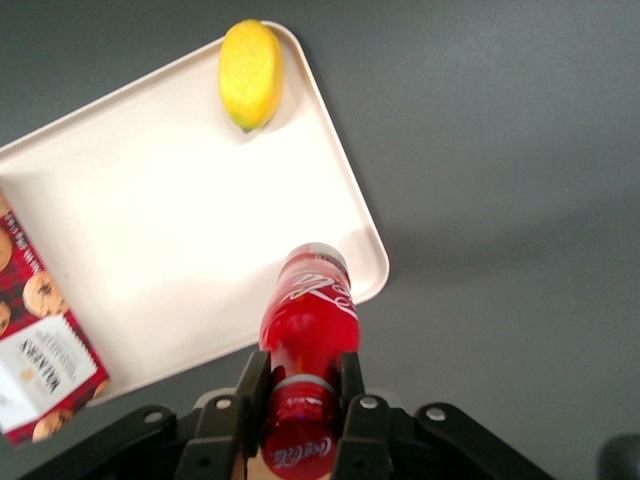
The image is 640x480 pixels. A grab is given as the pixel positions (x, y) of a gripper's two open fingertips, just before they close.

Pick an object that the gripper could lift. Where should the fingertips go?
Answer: [[213, 82], [296, 82]]

